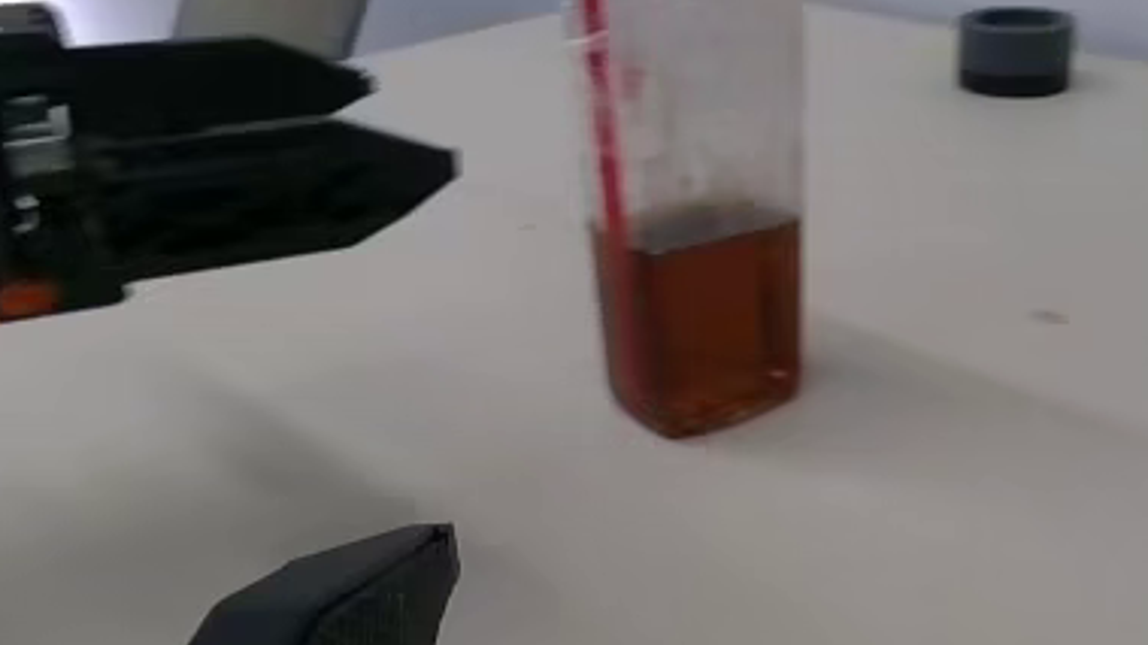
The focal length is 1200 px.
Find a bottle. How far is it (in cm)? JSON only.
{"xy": [683, 10], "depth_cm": 28.8}
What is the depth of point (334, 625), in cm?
7.6
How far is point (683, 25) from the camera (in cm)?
29.0
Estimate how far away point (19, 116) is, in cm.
24.0
